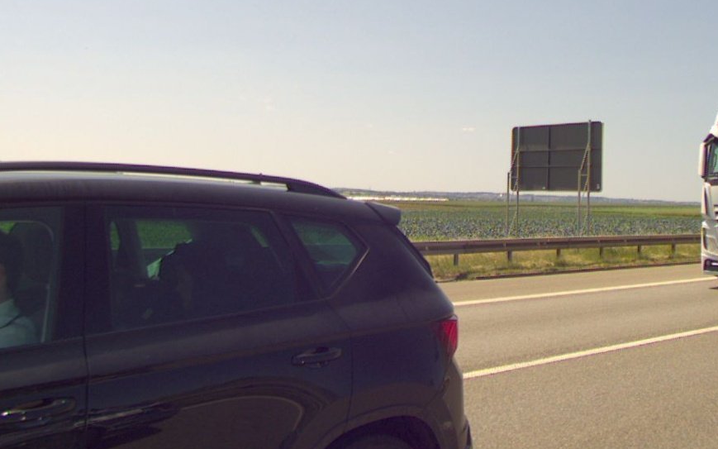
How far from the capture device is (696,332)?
985 centimetres

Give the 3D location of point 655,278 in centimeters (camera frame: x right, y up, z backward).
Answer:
(640, -112, -1783)

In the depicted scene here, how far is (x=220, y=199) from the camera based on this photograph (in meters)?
2.77

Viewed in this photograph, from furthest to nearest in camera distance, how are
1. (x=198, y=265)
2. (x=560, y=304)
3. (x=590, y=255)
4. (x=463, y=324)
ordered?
(x=590, y=255)
(x=560, y=304)
(x=463, y=324)
(x=198, y=265)

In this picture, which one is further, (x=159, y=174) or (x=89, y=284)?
(x=159, y=174)

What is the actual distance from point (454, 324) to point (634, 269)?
11434 millimetres

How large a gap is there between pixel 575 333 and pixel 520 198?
55.5ft

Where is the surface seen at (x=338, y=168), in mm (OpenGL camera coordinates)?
(-83, 219, -3335)

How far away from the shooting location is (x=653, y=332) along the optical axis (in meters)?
10.0

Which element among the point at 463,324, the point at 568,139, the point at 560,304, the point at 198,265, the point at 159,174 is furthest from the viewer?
the point at 568,139

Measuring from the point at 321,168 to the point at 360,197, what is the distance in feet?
0.62

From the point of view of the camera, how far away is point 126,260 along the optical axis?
2496 millimetres

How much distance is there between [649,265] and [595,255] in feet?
4.59

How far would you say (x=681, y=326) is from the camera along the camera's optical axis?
10.5 metres

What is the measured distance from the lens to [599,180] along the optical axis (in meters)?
24.2

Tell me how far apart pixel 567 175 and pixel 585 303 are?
1285 cm

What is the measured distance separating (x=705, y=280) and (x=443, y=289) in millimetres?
6324

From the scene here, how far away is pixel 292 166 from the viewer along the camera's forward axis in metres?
3.24

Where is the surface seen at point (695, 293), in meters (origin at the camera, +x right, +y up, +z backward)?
(6.02, -1.17, -14.78)

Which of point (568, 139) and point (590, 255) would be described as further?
point (568, 139)

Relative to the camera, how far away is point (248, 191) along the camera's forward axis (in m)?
2.89

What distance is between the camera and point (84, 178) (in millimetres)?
3606

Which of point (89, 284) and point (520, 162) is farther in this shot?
point (520, 162)
